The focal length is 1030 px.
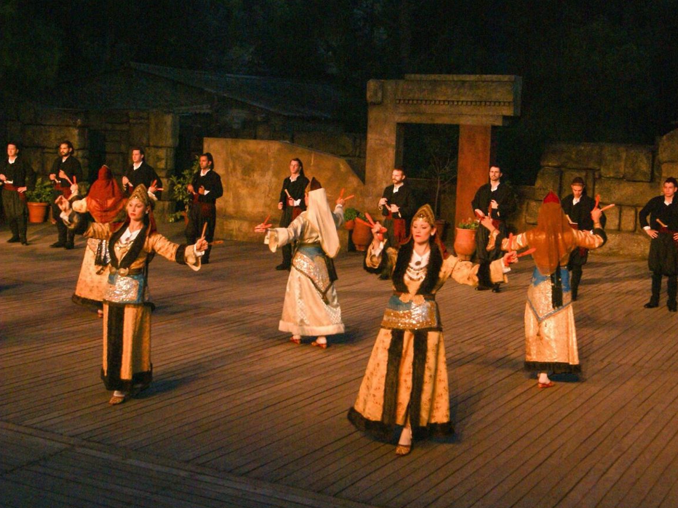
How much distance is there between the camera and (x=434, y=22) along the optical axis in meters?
28.1

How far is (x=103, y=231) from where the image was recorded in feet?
27.1

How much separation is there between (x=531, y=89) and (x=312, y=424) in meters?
19.3

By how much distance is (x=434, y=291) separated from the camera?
713 cm

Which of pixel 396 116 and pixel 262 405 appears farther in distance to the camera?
pixel 396 116

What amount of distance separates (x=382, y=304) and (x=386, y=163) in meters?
4.81

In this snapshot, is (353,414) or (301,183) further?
(301,183)

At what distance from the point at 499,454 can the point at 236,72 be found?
99.4 feet

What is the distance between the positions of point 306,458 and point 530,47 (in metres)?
22.3

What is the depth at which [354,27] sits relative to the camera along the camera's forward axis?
2910 centimetres

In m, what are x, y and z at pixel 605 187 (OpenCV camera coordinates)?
(4.31, -1.08, 16.76)

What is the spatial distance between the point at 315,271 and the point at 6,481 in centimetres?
443

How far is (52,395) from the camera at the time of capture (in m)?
7.98

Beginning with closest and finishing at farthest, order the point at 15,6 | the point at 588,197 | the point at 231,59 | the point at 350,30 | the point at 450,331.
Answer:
the point at 450,331 < the point at 588,197 < the point at 15,6 < the point at 350,30 < the point at 231,59

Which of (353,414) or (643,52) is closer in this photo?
(353,414)

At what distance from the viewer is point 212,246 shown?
17000 millimetres

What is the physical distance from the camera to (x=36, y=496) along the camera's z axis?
19.3 feet

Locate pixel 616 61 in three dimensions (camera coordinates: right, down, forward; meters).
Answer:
(6.32, -4.39, 23.60)

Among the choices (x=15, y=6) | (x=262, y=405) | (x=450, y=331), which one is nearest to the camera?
(x=262, y=405)

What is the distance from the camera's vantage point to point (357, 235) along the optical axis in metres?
16.8

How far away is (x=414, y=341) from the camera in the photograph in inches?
275

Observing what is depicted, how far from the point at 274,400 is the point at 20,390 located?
2009mm

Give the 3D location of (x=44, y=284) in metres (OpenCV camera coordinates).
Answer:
(-3.71, 0.38, 12.99)
